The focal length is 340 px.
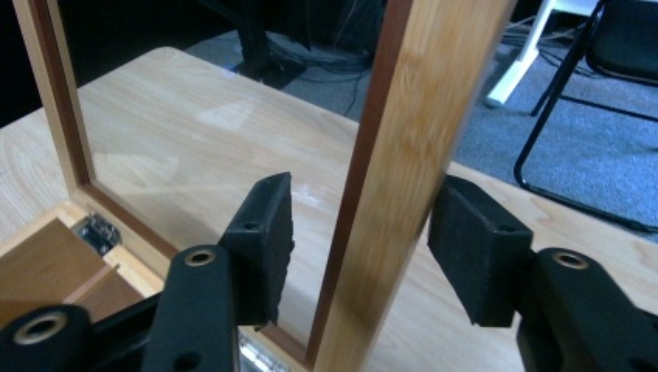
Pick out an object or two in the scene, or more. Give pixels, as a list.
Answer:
- upright glass-paned lid (379, 192)

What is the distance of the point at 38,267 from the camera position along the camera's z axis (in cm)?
22.7

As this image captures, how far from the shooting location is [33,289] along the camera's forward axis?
23.1 centimetres

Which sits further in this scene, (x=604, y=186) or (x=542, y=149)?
(x=542, y=149)

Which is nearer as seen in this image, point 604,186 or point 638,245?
point 638,245

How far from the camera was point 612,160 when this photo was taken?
3.711 feet

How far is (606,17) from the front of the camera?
85.2 cm

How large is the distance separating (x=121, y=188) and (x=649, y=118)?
1409 millimetres

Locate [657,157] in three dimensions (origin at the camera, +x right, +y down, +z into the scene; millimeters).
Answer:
(1107, -95, 1130)

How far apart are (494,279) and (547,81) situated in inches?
66.80

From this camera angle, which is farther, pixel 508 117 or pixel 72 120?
pixel 508 117

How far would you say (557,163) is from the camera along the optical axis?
1133mm

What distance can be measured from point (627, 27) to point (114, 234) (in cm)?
113.8

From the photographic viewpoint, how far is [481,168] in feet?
3.750

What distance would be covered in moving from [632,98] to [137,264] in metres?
1.787

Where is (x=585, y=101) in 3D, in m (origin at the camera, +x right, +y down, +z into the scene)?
(0.854, -0.280, 1.111)

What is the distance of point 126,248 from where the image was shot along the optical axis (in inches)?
8.13

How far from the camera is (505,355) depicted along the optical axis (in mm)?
224
